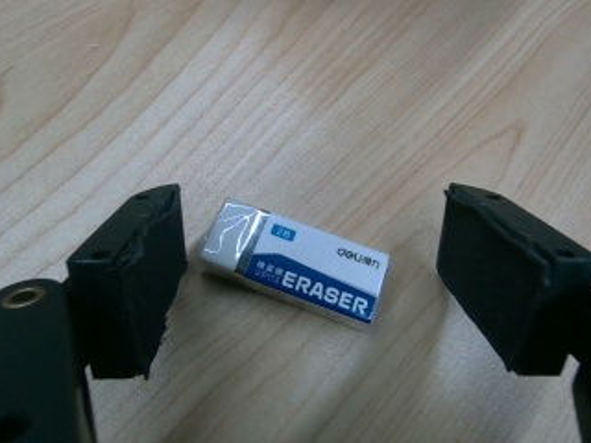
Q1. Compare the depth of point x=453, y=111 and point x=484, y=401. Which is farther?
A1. I'd go with point x=453, y=111.

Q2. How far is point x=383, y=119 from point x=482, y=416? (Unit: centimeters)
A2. 8.7 cm

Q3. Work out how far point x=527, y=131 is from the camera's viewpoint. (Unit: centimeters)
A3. It's about 13.0 cm away.

